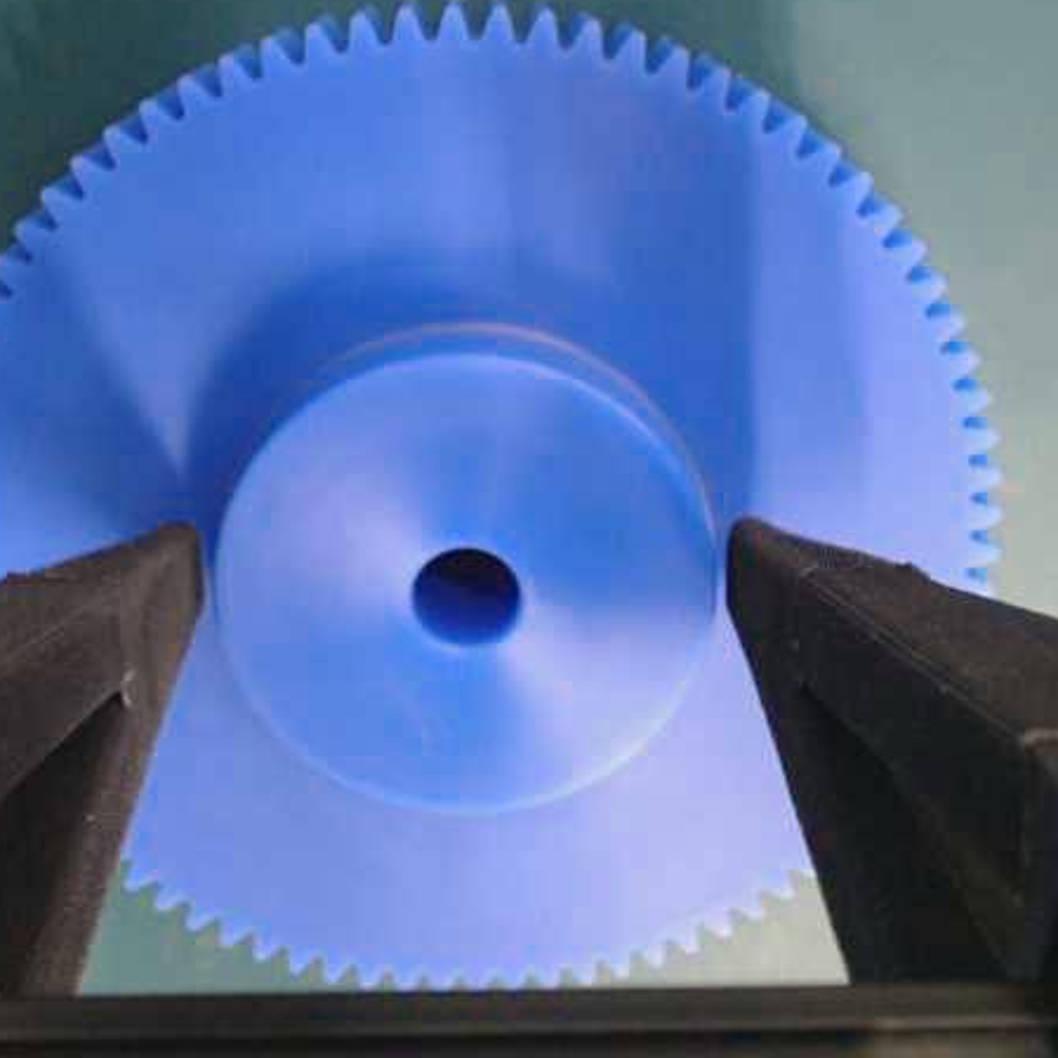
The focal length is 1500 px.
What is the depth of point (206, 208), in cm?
16.6
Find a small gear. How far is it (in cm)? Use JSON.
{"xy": [467, 496], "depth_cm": 16.9}
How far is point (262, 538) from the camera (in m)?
0.170
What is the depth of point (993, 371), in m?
0.189
